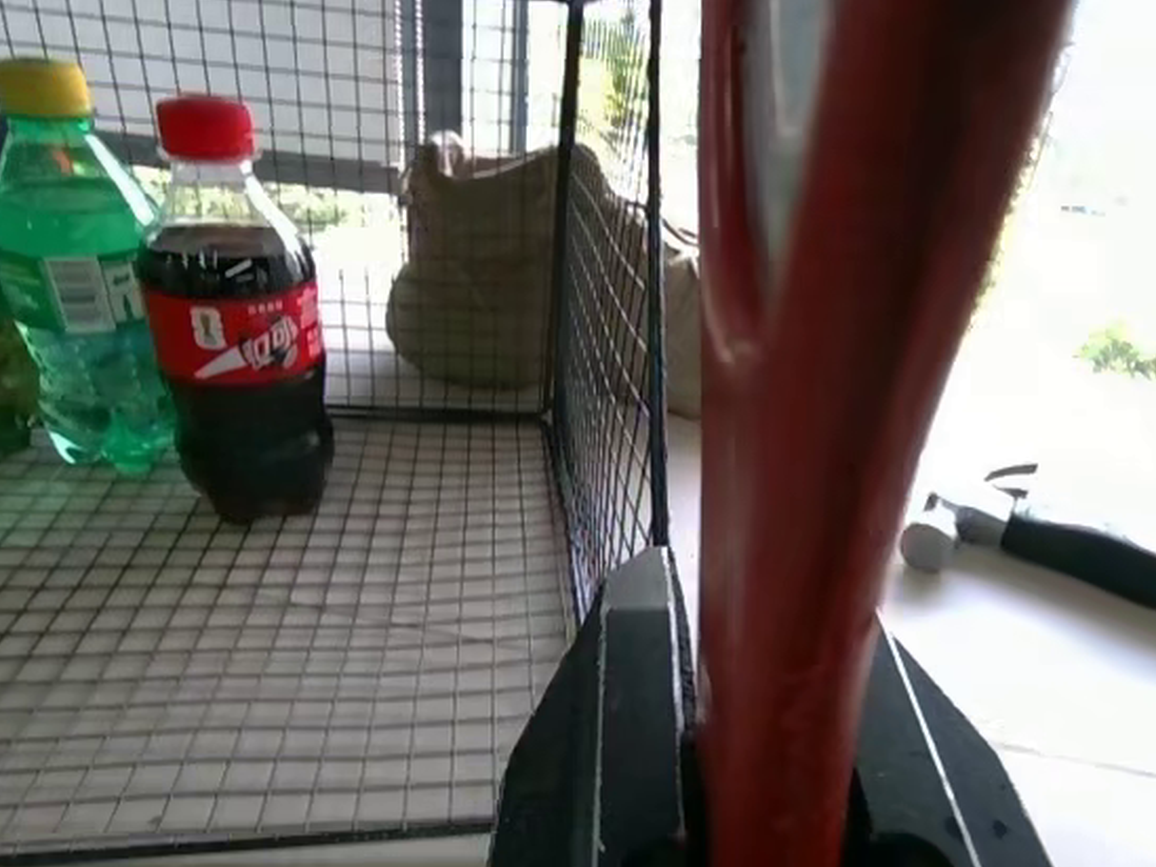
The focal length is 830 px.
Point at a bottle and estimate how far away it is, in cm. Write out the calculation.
Pixel: (224, 264)
Edges: (188, 97), (281, 514)
Span in pixels = sqrt((281 - 188)^2 + (514 - 97)^2) = 427 px
Actual span ≈ 15.1 cm
Depth = focal length * actual span / span in pixels = 830 * 15.1 / 427 = 29.4 cm
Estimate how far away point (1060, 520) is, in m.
0.374
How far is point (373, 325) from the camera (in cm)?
49.6
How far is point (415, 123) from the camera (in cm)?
72.2
